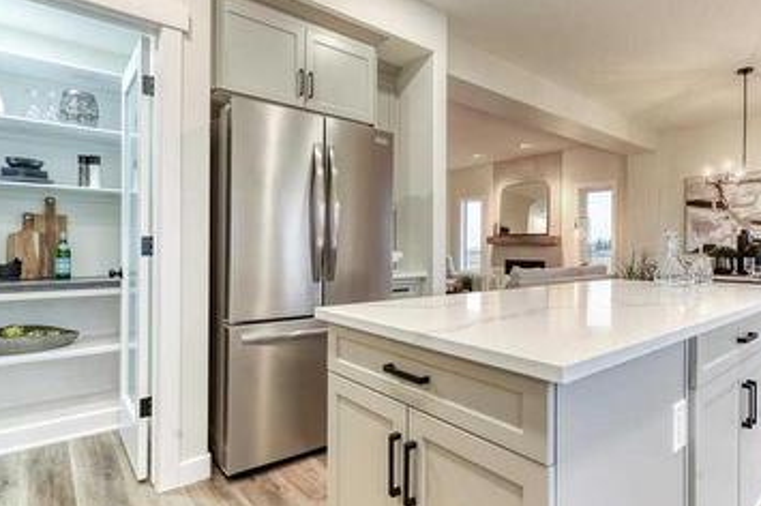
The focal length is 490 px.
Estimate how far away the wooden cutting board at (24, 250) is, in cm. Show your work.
Edge pixels: (25, 212), (27, 280)
Real span ≈ 39.4 cm
Span in the image = √((27 − 25)² + (280 − 212)²) = 68 px
Depth = focal length × real span / span in the image = 490 × 39.4 / 68 = 283.9 cm
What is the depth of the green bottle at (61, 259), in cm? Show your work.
Edge pixels: (62, 233), (62, 279)
Real span ≈ 27.8 cm
Span in the image = 279 − 233 = 46 px
Depth = focal length × real span / span in the image = 490 × 27.8 / 46 = 296.1 cm
